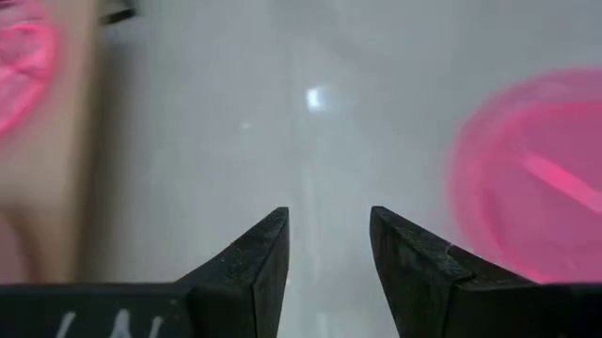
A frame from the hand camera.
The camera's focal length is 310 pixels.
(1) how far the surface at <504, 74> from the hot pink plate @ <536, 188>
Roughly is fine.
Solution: Estimated: 0.08 m.
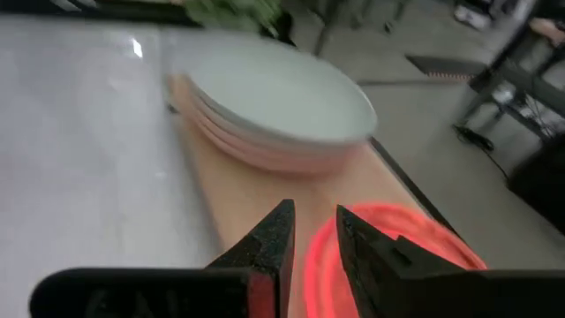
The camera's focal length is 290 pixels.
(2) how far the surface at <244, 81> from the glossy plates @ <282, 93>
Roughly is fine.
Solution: Estimated: 0.04 m.
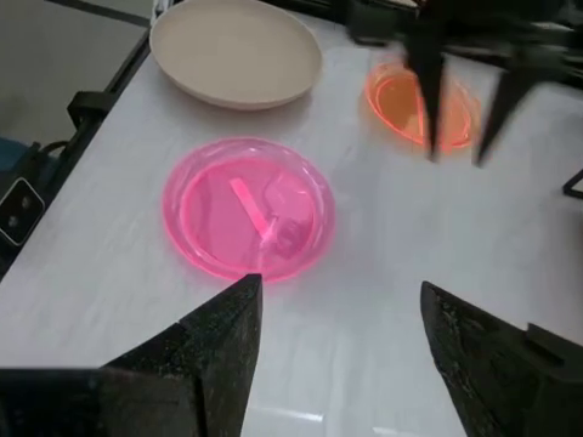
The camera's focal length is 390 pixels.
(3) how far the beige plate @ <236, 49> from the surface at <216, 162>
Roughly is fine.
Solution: Estimated: 0.19 m.
